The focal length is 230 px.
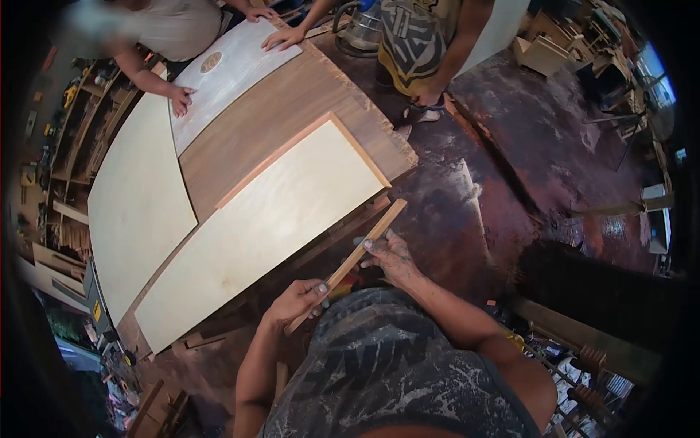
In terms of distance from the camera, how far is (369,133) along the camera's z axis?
51.9cm

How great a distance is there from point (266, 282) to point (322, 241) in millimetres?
406

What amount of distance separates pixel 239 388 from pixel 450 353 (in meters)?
0.395

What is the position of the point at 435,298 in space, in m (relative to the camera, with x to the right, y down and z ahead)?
(0.166, 0.161, 0.392)

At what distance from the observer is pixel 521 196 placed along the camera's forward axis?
123.5cm

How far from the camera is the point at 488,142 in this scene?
4.429ft

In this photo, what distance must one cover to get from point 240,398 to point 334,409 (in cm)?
27.0

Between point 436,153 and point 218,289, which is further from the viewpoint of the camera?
point 436,153

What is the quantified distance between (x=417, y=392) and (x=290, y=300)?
11.75 inches

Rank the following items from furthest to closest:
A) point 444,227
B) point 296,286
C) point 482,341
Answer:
point 444,227
point 296,286
point 482,341

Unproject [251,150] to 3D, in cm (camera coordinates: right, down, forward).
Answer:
(-26.4, -17.3, 54.6)

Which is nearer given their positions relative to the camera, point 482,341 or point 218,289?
point 482,341

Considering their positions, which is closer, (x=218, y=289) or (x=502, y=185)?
(x=218, y=289)

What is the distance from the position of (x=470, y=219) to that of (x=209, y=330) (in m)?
1.826

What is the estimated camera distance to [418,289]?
0.405 metres

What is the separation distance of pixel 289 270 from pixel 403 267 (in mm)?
896

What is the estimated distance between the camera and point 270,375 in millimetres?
333

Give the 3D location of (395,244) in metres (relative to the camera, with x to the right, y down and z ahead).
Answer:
(0.091, 0.059, 0.439)

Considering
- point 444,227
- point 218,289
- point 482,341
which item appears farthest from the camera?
point 444,227

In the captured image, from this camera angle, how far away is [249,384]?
1.003ft

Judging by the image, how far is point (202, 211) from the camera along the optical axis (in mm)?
548

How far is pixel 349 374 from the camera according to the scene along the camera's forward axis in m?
0.257

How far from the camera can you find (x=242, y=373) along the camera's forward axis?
32.0 cm
